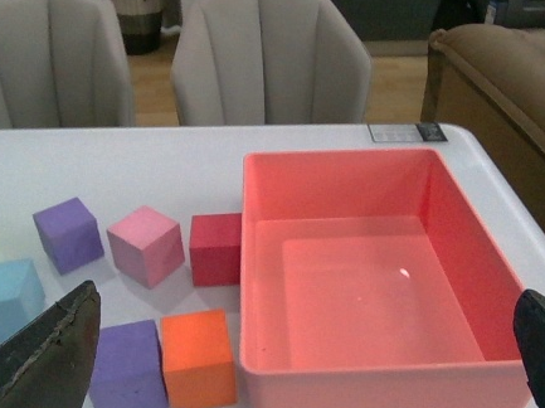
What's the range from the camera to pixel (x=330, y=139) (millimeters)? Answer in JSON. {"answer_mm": 913}
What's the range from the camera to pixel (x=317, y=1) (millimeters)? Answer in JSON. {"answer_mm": 1049}
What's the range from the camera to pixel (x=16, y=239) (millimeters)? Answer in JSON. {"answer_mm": 664}
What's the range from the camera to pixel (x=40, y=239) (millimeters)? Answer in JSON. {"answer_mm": 615}
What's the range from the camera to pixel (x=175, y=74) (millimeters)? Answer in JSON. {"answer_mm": 984}
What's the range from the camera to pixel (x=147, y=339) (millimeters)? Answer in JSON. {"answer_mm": 445}
